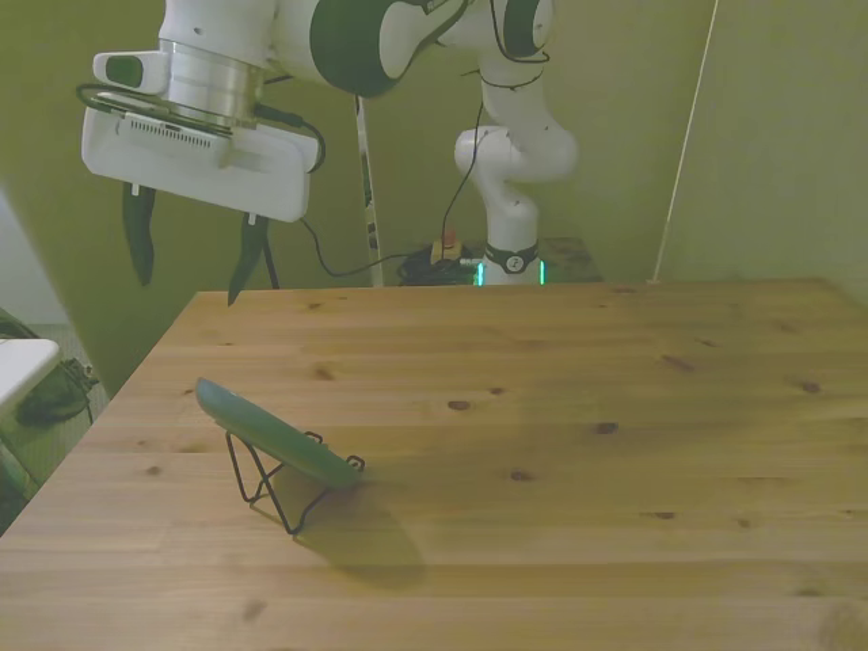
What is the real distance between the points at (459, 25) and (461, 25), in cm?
0.5
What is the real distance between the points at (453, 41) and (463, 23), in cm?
3.9
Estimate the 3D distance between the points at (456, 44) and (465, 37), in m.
0.03
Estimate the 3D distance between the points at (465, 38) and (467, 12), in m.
0.04
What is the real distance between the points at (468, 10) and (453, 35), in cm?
5.5
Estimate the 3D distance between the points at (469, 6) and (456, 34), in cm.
6.2
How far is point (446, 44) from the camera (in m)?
0.82
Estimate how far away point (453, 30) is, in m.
0.79
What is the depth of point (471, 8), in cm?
73.8
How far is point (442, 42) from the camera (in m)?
0.82
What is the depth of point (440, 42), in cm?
82.9
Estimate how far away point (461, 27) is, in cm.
77.4
